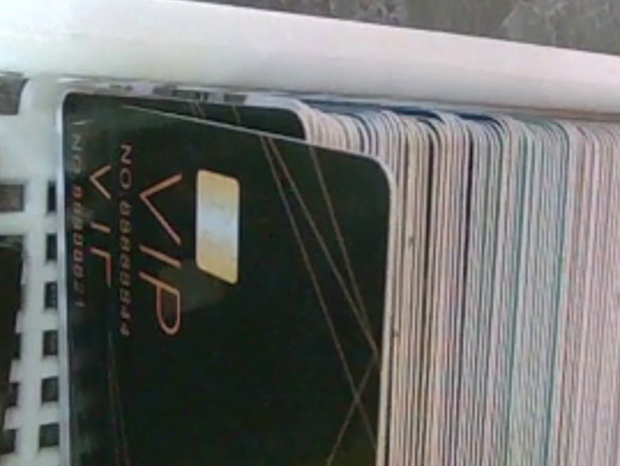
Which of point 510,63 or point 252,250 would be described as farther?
point 510,63

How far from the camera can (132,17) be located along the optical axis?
95mm

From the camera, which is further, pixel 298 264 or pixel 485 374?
pixel 485 374

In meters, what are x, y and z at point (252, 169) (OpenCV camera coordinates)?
(-0.006, -0.006, 0.090)

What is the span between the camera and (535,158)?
10.9 cm

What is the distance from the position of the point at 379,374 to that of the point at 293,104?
0.031m

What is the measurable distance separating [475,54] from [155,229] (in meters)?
0.049

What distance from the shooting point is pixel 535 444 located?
0.117 meters

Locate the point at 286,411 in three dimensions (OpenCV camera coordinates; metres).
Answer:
(-0.002, 0.018, 0.090)

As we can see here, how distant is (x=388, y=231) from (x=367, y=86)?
41 millimetres

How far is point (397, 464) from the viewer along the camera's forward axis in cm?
10.5

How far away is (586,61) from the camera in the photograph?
13.3cm

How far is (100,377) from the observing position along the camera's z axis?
0.125 meters

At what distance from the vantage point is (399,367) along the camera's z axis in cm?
10.2

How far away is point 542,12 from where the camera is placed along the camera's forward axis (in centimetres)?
18.3

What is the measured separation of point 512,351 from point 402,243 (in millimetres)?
24

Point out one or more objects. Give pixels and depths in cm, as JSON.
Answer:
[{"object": "white tray", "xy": [270, 24], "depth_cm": 10.4}]

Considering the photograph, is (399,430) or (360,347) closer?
(360,347)
